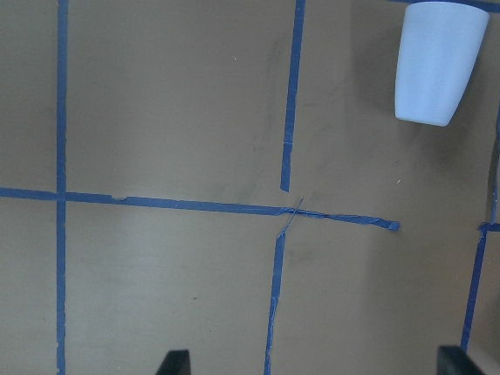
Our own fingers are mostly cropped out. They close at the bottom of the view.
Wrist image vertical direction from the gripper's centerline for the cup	up
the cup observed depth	376 mm
